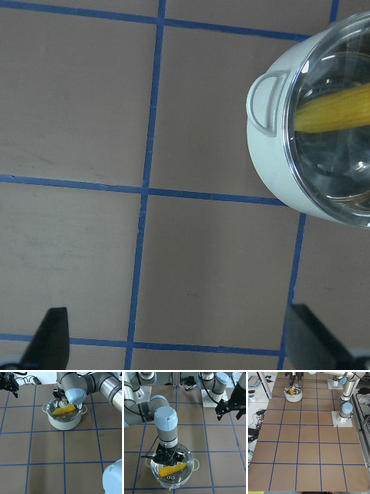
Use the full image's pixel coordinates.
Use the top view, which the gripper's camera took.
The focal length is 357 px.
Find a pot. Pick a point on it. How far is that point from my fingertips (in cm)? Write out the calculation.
Where the fingertips would meet: pixel (173, 314), depth ≈ 16.0 cm
Pot: pixel (267, 154), depth ≈ 42.8 cm
Forward = object depth - fingertip depth = 42.8 - 16.0 = 26.8 cm
Right of the fingertips ≈ 13.3 cm
Down from the fingertips ≈ -9.4 cm
Total distance = √(forward² + right² + down²) = √(26.8² + 13.3² + (-9.4)²) = 31.4 cm
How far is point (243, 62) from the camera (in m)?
0.51
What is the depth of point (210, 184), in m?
0.53
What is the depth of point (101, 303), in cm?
53.8
